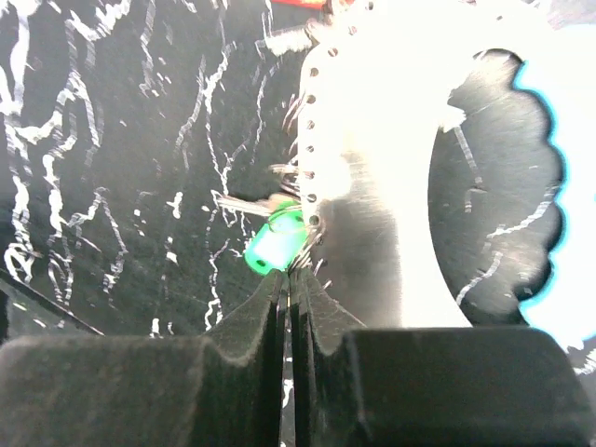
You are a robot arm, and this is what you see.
- How far apart, point to point, are the surface at (529, 302) and the surface at (287, 242)? Give it in inches. A rough figure will do.
- about 4 inches
- Quick one: the surface at (529, 302) nearer the lens than the surface at (118, 145)?
- yes
- 10 inches: is the green key at (275, 245) farther than that from the camera?
- no
- Work out how far the surface at (186, 45) is from the camera's viewpoint. Give it in inches. A rough figure will do.
- about 7 inches
- Depth of the surface at (353, 278) from the viewer? Give it in inches. A rough figure will do.
- about 7 inches
- How much distance separates the camera from the surface at (404, 265)? Give it in inches. A rough figure will do.
- about 7 inches
- Need depth of the surface at (275, 76) from the camera. Give it in inches. A rough figure will do.
- about 6 inches
